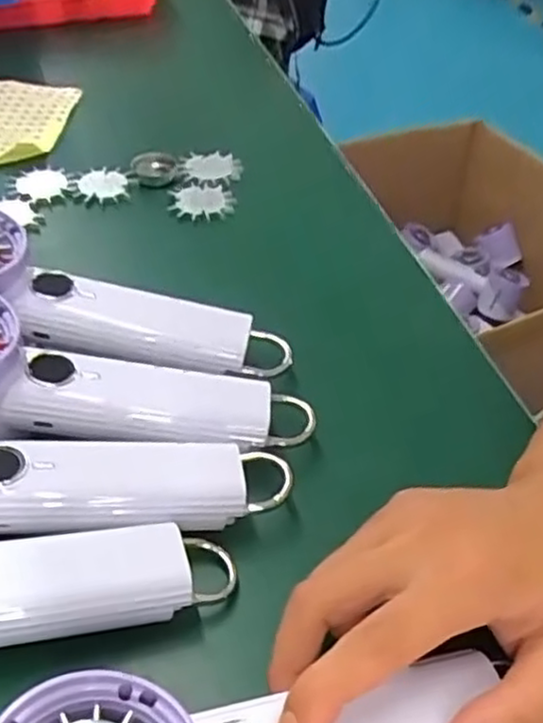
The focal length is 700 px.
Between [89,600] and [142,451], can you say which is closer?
[89,600]

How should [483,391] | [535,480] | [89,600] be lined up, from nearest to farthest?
[89,600] → [535,480] → [483,391]

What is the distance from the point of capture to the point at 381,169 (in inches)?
47.45

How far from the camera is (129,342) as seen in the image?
0.36 meters

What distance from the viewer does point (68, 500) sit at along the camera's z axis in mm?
281

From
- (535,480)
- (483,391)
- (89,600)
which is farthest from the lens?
(483,391)

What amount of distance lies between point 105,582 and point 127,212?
30.3 cm

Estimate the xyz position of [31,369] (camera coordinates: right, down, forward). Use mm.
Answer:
(-108, 7, 324)

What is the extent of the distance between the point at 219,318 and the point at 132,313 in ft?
0.14

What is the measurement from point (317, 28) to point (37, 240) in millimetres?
871

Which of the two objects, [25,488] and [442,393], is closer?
[25,488]

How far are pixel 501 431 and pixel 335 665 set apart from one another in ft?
0.69

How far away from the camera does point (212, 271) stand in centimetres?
48.2

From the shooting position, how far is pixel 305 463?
1.099ft

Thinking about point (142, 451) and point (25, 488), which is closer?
point (25, 488)

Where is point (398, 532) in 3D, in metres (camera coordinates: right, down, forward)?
(0.048, 0.065, 0.256)

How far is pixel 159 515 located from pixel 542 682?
161mm

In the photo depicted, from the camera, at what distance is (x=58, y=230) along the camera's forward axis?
486mm

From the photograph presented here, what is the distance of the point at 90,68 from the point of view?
684mm

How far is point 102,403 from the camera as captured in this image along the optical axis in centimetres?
32.2

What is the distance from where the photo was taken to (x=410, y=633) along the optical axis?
0.690 feet

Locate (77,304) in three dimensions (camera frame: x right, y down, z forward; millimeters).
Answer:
(-96, -23, 365)

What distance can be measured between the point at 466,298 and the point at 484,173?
279mm
